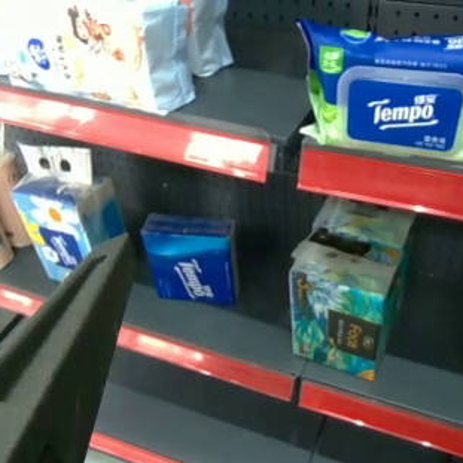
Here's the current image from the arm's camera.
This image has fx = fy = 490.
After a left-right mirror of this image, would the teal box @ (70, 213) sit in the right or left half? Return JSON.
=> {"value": "right"}
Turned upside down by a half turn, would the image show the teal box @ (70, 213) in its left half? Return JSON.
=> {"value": "no"}
